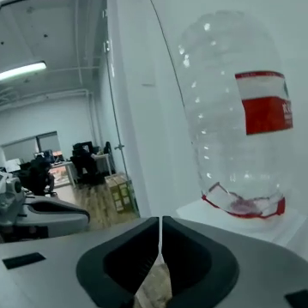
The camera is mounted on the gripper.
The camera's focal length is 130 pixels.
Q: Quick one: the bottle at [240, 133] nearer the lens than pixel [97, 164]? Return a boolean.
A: True
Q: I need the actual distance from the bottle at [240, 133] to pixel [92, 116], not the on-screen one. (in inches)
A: 173.7
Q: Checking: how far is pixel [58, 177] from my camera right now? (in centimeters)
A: 345.5
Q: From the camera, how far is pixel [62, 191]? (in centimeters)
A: 315.3
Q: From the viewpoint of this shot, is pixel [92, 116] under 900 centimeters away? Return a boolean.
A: True
